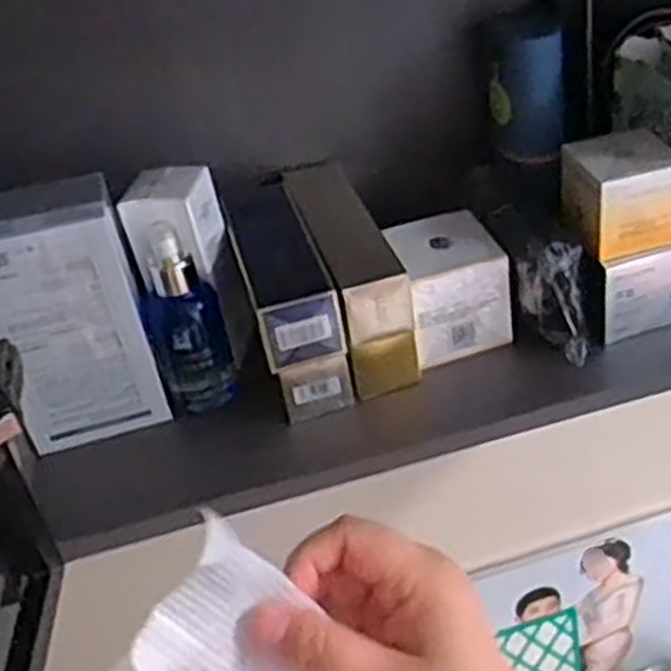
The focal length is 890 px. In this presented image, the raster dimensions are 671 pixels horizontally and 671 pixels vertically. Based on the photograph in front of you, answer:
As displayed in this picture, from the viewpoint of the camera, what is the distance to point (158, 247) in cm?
59.6

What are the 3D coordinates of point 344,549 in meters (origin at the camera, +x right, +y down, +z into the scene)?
(0.005, 0.085, 0.365)

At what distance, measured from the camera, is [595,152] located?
2.020 feet

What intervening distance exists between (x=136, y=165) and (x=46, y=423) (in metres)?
0.214

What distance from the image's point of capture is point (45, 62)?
67.0cm

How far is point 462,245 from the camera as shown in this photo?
2.096 feet

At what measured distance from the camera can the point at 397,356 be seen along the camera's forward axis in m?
0.630

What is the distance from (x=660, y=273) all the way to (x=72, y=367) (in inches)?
16.27

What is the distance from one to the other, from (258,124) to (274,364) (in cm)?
24.2

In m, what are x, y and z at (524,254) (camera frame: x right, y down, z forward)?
(0.135, -0.058, 0.619)

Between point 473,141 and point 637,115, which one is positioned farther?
point 473,141

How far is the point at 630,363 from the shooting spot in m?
0.649

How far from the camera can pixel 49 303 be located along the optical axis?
57.8cm

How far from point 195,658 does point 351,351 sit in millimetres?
290

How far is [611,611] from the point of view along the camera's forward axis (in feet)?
3.915

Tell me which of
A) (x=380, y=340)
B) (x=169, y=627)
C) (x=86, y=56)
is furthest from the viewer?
(x=86, y=56)

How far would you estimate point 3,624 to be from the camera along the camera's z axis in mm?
536

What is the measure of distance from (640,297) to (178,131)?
387 mm

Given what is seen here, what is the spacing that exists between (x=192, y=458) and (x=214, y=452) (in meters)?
0.016

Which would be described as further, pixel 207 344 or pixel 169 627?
pixel 207 344

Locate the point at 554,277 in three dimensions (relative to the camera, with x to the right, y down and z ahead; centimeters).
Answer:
(15.4, -4.1, 60.5)

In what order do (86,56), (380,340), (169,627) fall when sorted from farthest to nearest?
1. (86,56)
2. (380,340)
3. (169,627)
